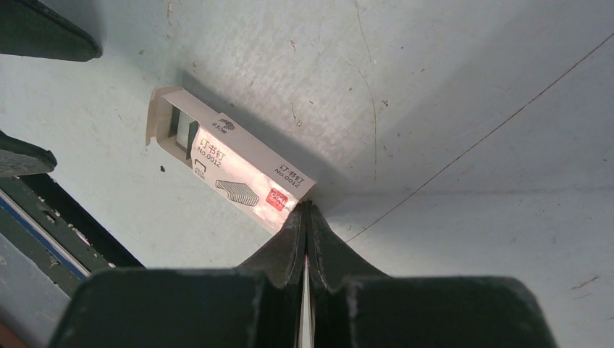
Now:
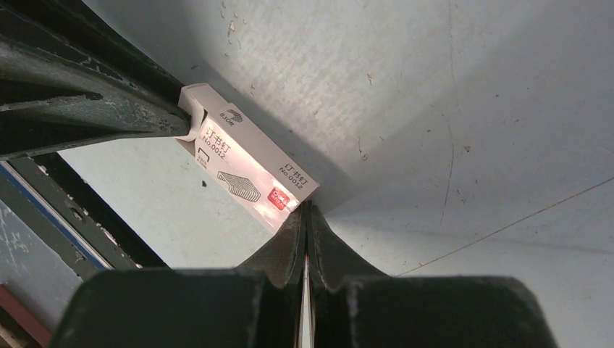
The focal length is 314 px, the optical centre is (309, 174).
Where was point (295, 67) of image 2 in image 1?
[228, 41]
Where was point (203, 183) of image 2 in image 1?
[162, 168]
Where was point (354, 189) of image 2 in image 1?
[295, 157]
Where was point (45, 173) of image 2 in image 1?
[16, 177]
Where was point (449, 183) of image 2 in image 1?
[375, 139]
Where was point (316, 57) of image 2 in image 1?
[245, 29]
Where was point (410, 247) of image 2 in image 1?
[352, 210]
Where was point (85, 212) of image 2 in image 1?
[57, 214]
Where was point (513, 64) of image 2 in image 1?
[411, 16]
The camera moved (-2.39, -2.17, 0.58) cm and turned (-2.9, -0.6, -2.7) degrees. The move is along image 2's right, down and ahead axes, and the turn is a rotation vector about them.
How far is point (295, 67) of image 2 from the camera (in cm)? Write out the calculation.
Same point in image 1: (228, 41)
Lens distortion: small
Corrected for the turn = (228, 41) rotated by (2.9, 0.6, 2.7) degrees = (236, 18)
Disparity in x = 236 - 295 = -59 px
Pixels from centre = 236 - 309 = -73 px
Depth = (focal length · move right - pixels from centre · move ahead) / disparity = (314 · (-2.39) - (-73) · 0.58) / (-59) = (-750.46 - (-42.34)) / (-59) = -708.12 / (-59) = 12.0 cm
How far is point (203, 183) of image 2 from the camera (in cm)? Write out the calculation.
Same point in image 1: (162, 168)
Lens distortion: small
Corrected for the turn = (162, 168) rotated by (2.9, 0.6, 2.7) degrees = (166, 145)
Disparity in y = 145 - 183 = -38 px
Pixels from centre = 145 - 174 = -29 px
Depth = (focal length · move down - pixels from centre · move ahead) / disparity = (314 · (-2.17) - (-29) · 0.58) / (-38) = (-681.38 - (-16.82)) / (-38) = -664.56 / (-38) = 17.5 cm
